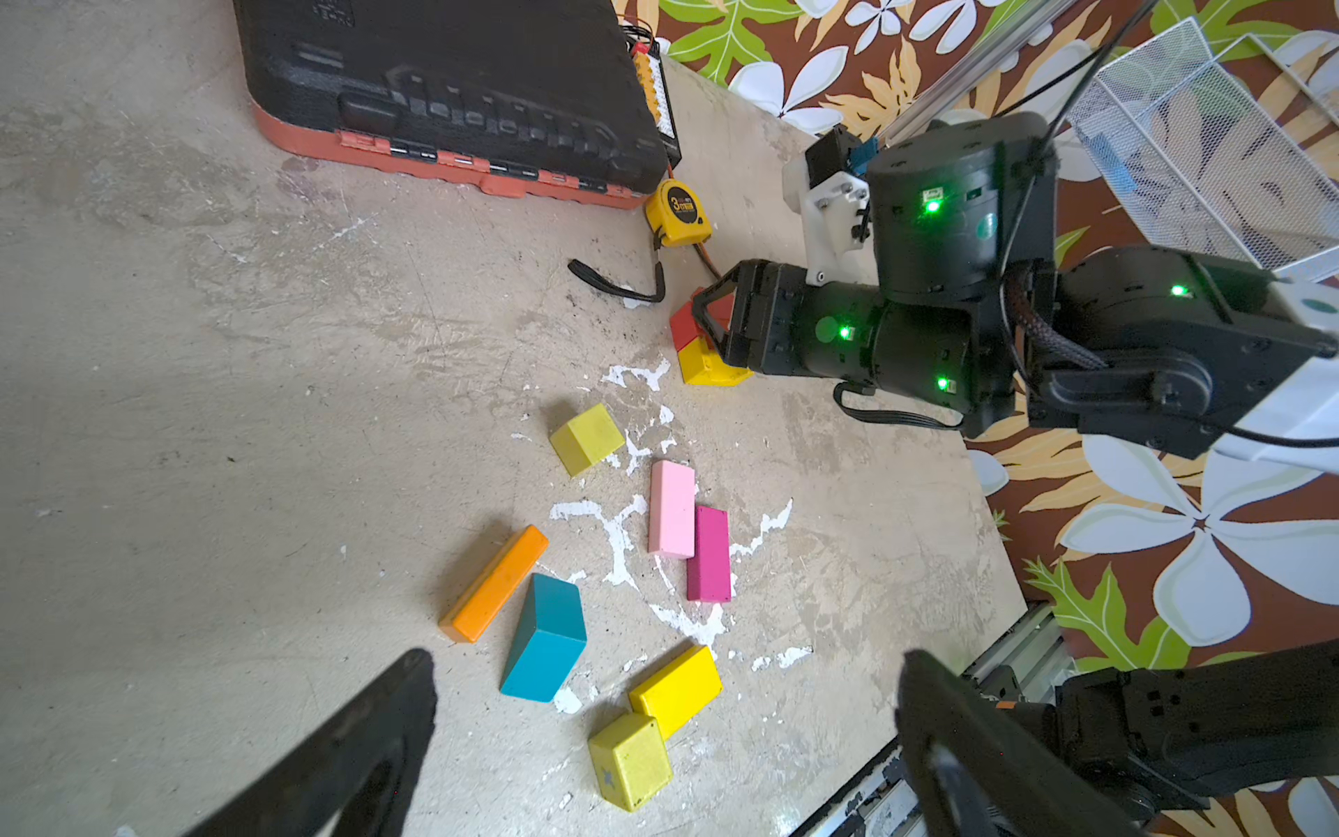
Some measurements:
Query: Is the teal block at (546,646) wider than a width of 50mm?
1: Yes
2: No
Result: 2
Query: How must the yellow cube at (630,757) translate in the camera frame (left/right, up/down, forward/back) to arrive where the orange bar at (476,608) is?
1: left: 71mm, down: 79mm, back: 20mm
2: left: 71mm, up: 79mm, back: 20mm
3: right: 71mm, down: 79mm, back: 20mm
4: right: 71mm, up: 79mm, back: 20mm
Result: 2
Query: Which way, up or down in the image, would the pink bar at (671,478) have to slide to end up at the teal block at (546,646)?
1: up
2: down
Result: 2
Query: Look at the pink bar at (671,478). Is the orange bar at (476,608) closer to the camera than that, or farther?
1: farther
2: closer
Result: 2
